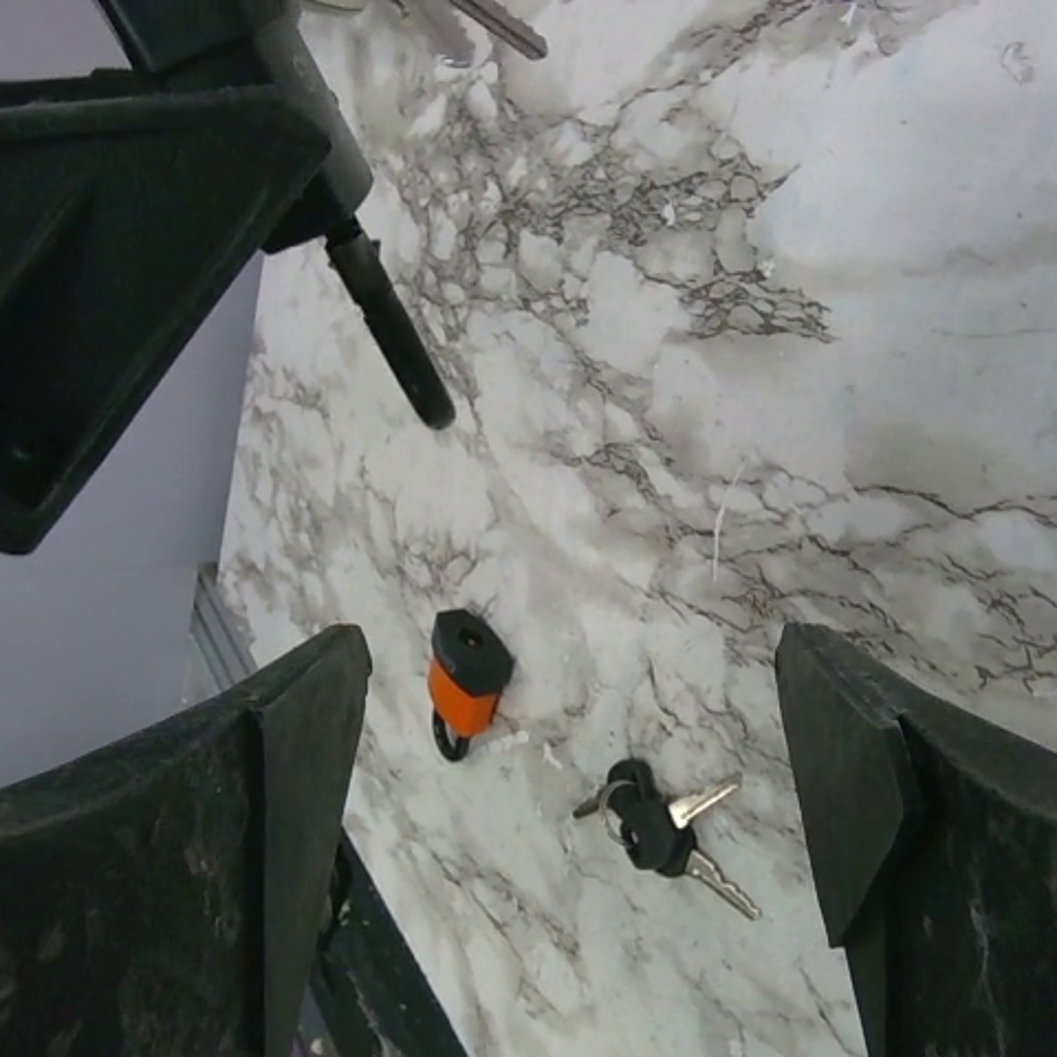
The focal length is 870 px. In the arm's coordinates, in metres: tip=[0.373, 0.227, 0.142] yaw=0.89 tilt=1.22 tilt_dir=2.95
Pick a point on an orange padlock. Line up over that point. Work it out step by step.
Orange padlock: at (472, 666)
Where the gripper would land: (953, 628)
Gap right in the picture ≈ -0.214 m
Gap up in the picture ≈ -0.017 m
Picture right, in the arm's axes = (cos(yaw), sin(yaw)) = (cos(0.89), sin(0.89)) = (0.629, 0.777)
Picture up, in the arm's axes = (-sin(yaw), cos(yaw)) = (-0.777, 0.629)
Move = gap right × picture right + gap up × picture up = -0.214 × (0.629, 0.777) + (-0.017) × (-0.777, 0.629) = (-0.121, -0.177) m
New position = tip + move = (0.373, 0.227) + (-0.121, -0.177) = (0.252, 0.050) m
Length of the move = √((-0.121)² + (-0.177)²) = 0.214 m
Lined up to begin with (within 0.02 m)? 0.214 ≥ 0.02, so no
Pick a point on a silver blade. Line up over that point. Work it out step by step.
Silver blade: at (688, 809)
Where the gripper would land: (953, 628)
Gap right in the picture ≈ -0.098 m
Gap up in the picture ≈ -0.062 m
Picture right, in the arm's axes = (cos(yaw), sin(yaw)) = (cos(0.89), sin(0.89)) = (0.629, 0.777)
Picture up, in the arm's axes = (-sin(yaw), cos(yaw)) = (-0.777, 0.629)
Move = gap right × picture right + gap up × picture up = -0.098 × (0.629, 0.777) + (-0.062) × (-0.777, 0.629) = (-0.013, -0.115) m
New position = tip + move = (0.373, 0.227) + (-0.013, -0.115) = (0.360, 0.112) m
Length of the move = √((-0.013)² + (-0.115)²) = 0.116 m
Lined up to begin with (within 0.02 m)? 0.116 ≥ 0.02, so no
